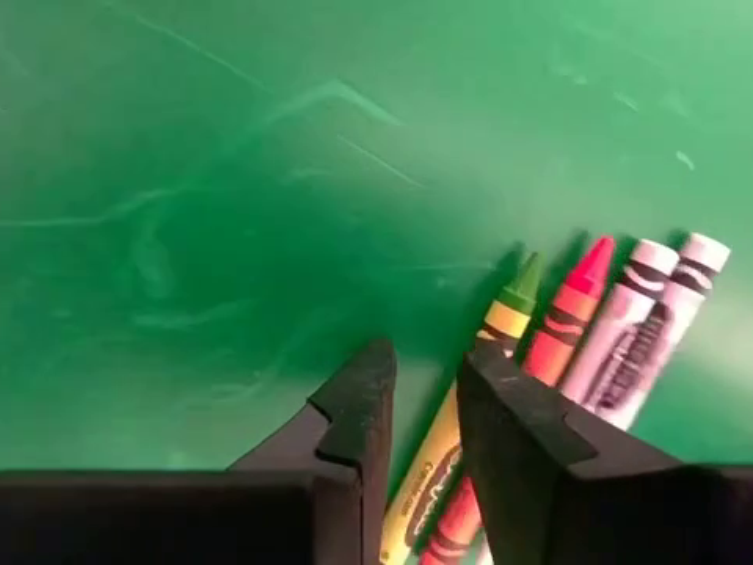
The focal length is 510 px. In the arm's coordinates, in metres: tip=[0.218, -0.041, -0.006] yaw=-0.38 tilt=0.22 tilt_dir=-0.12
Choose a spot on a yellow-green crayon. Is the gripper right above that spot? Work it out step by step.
Yellow-green crayon: pixel (505, 316)
Going straight down, the gripper lands at: (425, 353)
Offset right in the image ≈ 0.017 m
Offset up in the image ≈ 0.009 m
Image right, in the arm's axes = (cos(yaw), sin(yaw)) = (cos(-0.38), sin(-0.38)) = (0.929, -0.371)
Image up, in the arm's axes = (-sin(yaw), cos(yaw)) = (0.371, 0.929)
Move = offset right × image right + offset up × image up = 0.017 × (0.929, -0.371) + 0.009 × (0.371, 0.929) = (0.019, 0.002) m
Goal = tip + move = (0.218, -0.041) + (0.019, 0.002) = (0.237, -0.039) m
Length of the move = √(0.019² + 0.002²) = 0.019 m
Lined up (within 0.02 m)? 0.019 < 0.02, so yes
